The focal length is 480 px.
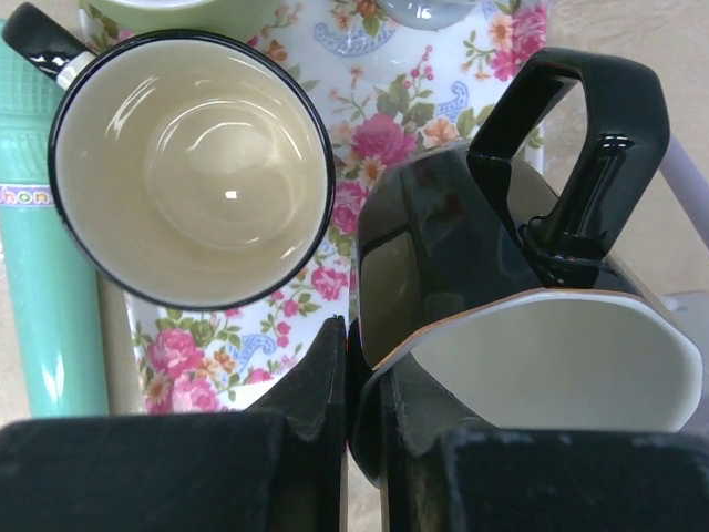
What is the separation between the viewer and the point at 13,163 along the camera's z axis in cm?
19.1

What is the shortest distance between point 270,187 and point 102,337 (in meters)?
0.114

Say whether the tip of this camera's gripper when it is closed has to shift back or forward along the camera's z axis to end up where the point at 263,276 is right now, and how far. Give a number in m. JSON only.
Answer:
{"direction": "forward", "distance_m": 0.022}

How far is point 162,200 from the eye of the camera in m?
0.230

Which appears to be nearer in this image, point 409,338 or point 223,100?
point 409,338

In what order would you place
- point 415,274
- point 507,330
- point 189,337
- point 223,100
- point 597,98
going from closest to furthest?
1. point 597,98
2. point 415,274
3. point 507,330
4. point 223,100
5. point 189,337

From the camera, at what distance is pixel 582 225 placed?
3.64 inches

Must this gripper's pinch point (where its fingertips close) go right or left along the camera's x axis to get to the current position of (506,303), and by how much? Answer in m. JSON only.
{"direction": "right", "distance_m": 0.027}

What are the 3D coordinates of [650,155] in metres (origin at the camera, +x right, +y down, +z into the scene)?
(0.053, -0.020, 0.084)

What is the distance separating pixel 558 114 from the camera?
262 mm

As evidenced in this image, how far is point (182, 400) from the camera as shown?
259 mm

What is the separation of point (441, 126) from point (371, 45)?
5.3cm

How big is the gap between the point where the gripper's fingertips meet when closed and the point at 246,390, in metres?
0.136

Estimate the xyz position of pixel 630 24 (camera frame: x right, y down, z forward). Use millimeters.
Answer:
(152, -133, 259)

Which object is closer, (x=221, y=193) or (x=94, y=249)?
(x=94, y=249)

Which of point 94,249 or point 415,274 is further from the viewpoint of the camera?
point 94,249

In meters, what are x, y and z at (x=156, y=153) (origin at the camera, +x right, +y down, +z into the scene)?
(-0.093, -0.053, 0.230)

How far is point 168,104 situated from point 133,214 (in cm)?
5.3

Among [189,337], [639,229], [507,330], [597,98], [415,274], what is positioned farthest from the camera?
[639,229]

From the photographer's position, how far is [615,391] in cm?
12.8

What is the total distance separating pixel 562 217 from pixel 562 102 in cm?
20.0

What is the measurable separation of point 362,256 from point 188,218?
0.133 metres

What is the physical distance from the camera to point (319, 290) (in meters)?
0.257

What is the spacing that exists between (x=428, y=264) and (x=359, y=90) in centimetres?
15.8

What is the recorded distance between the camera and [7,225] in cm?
20.0

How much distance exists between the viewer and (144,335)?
0.241m

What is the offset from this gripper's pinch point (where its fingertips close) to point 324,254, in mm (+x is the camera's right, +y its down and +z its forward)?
(-18, -34, 106)
